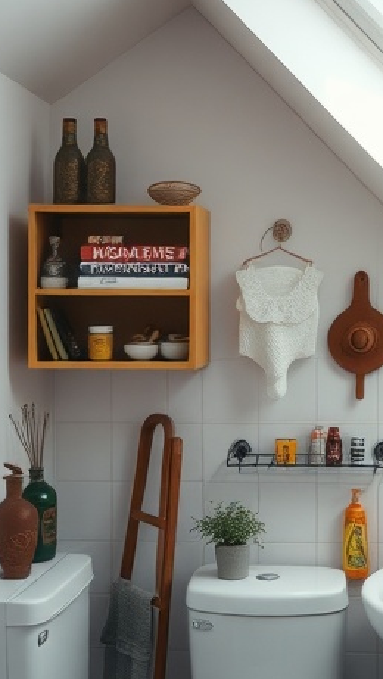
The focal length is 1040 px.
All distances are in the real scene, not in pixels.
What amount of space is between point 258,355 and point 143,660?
849mm

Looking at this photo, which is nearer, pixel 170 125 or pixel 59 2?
pixel 59 2

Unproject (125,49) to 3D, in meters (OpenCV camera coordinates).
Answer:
(-0.17, -0.78, 2.86)

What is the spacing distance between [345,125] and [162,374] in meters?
0.88

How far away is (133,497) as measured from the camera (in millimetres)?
2838

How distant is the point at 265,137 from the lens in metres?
2.83

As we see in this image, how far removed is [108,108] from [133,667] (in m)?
1.50

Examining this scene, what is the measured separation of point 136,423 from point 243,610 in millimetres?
625

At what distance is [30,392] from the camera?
2817 mm

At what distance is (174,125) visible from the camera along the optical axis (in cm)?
287

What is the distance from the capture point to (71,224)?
2.89 metres

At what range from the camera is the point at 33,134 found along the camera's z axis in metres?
2.81

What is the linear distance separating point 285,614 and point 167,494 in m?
0.44

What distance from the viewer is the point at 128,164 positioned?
2.90 metres

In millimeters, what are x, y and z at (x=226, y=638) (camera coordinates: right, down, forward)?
(86, 740, 2573)

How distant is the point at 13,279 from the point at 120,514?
0.72 metres

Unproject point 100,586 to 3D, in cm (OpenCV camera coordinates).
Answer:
(-25, 69, 294)

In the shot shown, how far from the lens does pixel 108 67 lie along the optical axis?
289 cm

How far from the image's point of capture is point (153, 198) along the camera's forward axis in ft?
8.86

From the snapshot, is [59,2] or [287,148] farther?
[287,148]
